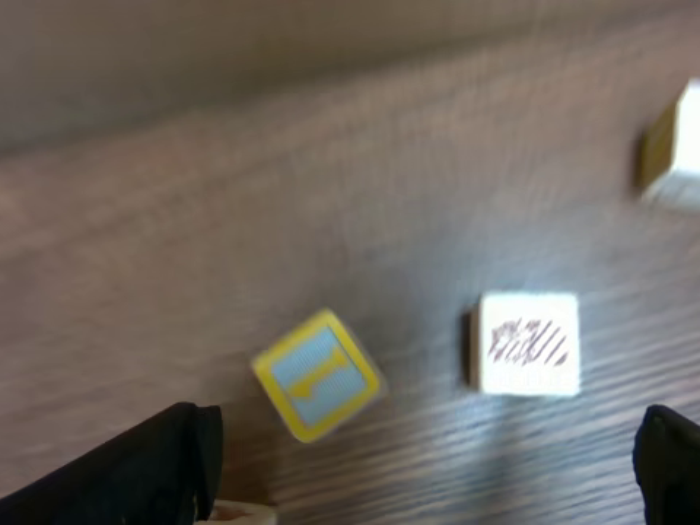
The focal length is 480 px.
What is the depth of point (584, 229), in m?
0.185
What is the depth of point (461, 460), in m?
0.166
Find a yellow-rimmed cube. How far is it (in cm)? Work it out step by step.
Location: (315, 372)
Edge pixels: (288, 335), (346, 419)
Span in pixels = √((346 − 288)² + (419 − 335)²) = 102 px
True span ≈ 3.1 cm
Depth = focal length × true span ÷ span in pixels = 480 × 3.1 ÷ 102 = 14.6 cm
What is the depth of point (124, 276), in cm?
18.7
